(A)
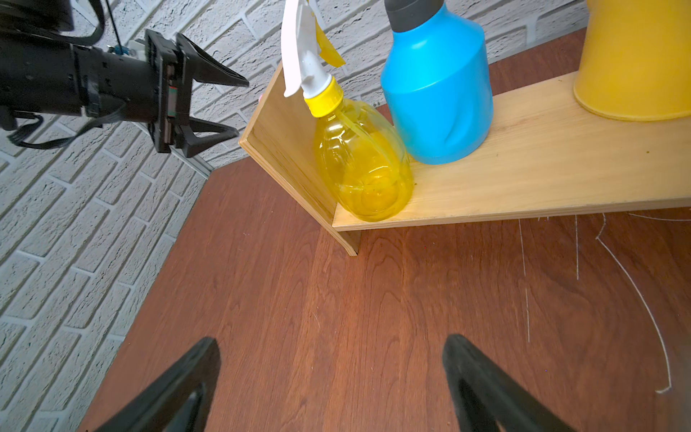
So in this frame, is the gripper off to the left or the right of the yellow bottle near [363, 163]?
left
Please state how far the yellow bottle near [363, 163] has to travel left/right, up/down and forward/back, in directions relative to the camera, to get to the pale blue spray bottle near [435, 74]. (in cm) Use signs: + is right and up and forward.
5.7, 6.3, -2.8
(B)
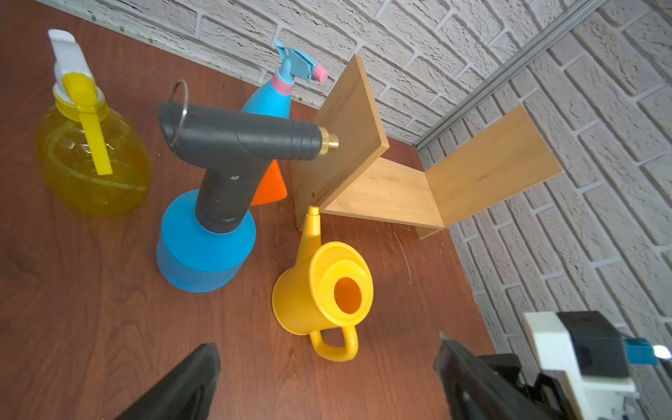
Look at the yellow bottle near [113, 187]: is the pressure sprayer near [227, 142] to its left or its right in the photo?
right
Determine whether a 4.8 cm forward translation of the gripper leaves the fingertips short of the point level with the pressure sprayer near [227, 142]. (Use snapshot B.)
yes
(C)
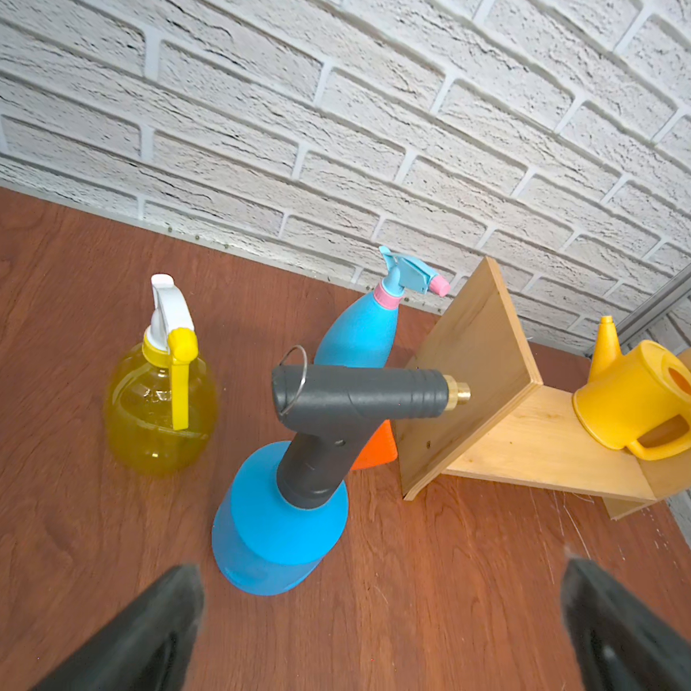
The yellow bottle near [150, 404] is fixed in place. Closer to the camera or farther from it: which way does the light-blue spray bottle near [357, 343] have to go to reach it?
closer
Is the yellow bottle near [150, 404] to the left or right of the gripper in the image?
left
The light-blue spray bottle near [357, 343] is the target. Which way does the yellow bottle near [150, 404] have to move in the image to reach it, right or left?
right
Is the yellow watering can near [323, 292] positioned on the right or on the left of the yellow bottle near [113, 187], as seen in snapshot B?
right
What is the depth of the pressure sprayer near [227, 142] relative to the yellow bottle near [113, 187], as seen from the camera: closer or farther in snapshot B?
closer
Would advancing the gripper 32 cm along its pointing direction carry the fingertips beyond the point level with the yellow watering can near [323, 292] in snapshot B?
yes
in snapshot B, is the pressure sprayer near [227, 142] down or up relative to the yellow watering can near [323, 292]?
up
